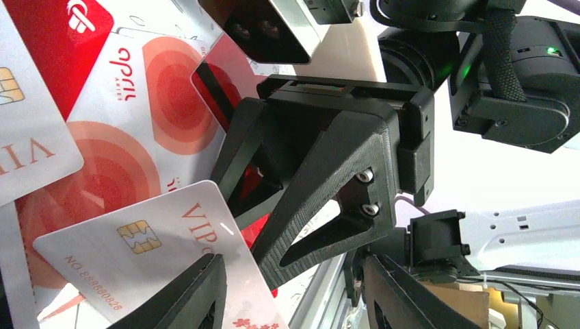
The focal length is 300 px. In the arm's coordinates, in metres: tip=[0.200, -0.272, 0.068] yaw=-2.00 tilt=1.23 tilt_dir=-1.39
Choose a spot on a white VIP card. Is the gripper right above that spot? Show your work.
White VIP card: pixel (41, 157)
Going straight down, the gripper lands at: (254, 266)
Gap right in the image ≈ -0.046 m
Gap up in the image ≈ 0.035 m
Image right, in the arm's axes = (cos(yaw), sin(yaw)) = (cos(-2.00), sin(-2.00)) = (-0.416, -0.909)
Image up, in the arm's axes = (-sin(yaw), cos(yaw)) = (0.909, -0.416)
Move = gap right · image right + gap up · image up = -0.046 · (-0.416, -0.909) + 0.035 · (0.909, -0.416) = (0.051, 0.027) m
Target = tip + move = (0.200, -0.272) + (0.051, 0.027) = (0.251, -0.245) m
Length of the move = √(0.051² + 0.027²) = 0.058 m
Lined up (within 0.02 m)? 0.058 ≥ 0.02, so no
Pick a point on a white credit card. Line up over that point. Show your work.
White credit card: pixel (120, 253)
Going straight down, the gripper lands at: (254, 266)
Gap right in the image ≈ -0.028 m
Gap up in the image ≈ 0.007 m
Image right, in the arm's axes = (cos(yaw), sin(yaw)) = (cos(-2.00), sin(-2.00)) = (-0.416, -0.909)
Image up, in the arm's axes = (-sin(yaw), cos(yaw)) = (0.909, -0.416)
Move = gap right · image right + gap up · image up = -0.028 · (-0.416, -0.909) + 0.007 · (0.909, -0.416) = (0.018, 0.023) m
Target = tip + move = (0.200, -0.272) + (0.018, 0.023) = (0.218, -0.249) m
Length of the move = √(0.018² + 0.023²) = 0.029 m
Lined up to begin with (within 0.02 m)? 0.029 ≥ 0.02, so no
